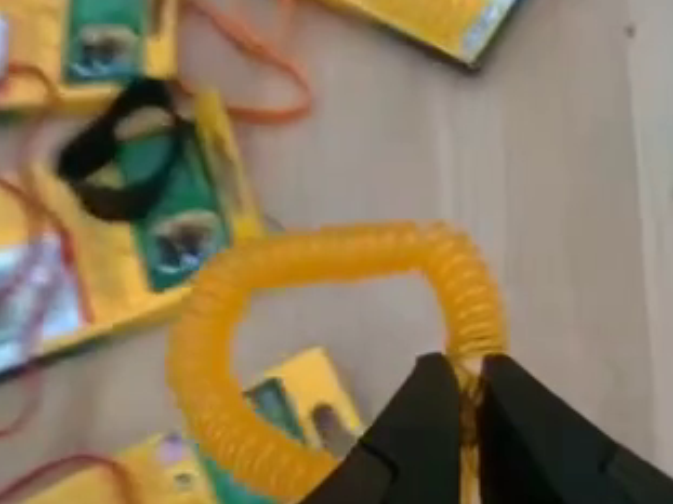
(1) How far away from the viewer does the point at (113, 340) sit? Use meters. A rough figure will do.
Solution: It's roughly 0.25 meters from the lens.
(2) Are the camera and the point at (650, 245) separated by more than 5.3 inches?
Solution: yes
